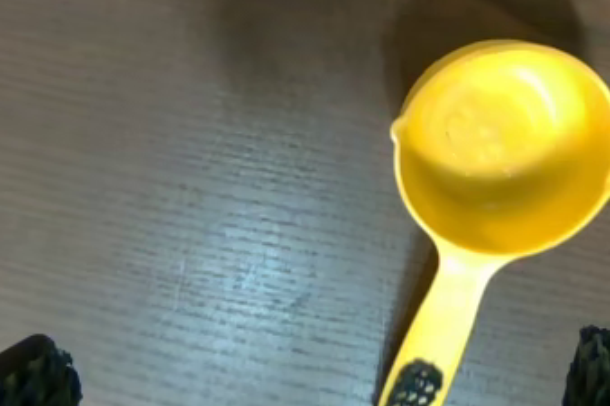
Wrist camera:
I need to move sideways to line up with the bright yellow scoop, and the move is 6.0 centimeters right.
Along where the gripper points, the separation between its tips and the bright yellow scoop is 10.6 centimeters.
